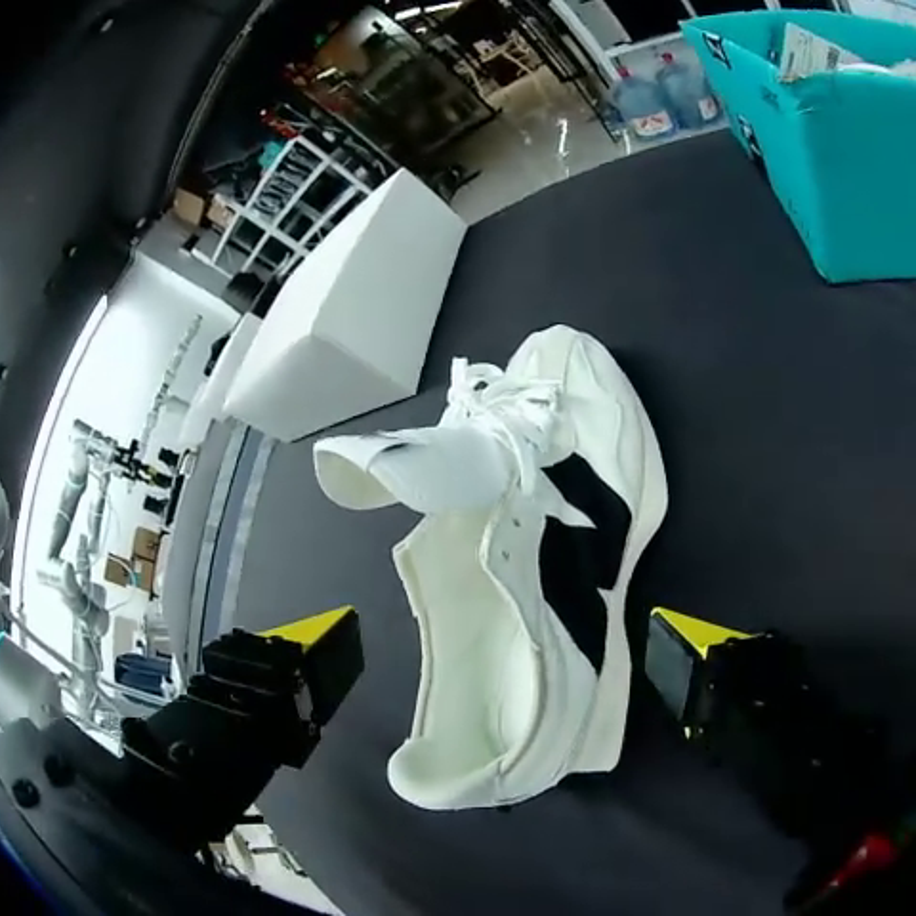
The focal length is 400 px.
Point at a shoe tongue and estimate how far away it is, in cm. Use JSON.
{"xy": [436, 468], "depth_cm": 14.5}
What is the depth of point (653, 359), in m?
0.26
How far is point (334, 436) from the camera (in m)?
0.53
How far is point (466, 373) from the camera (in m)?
0.23
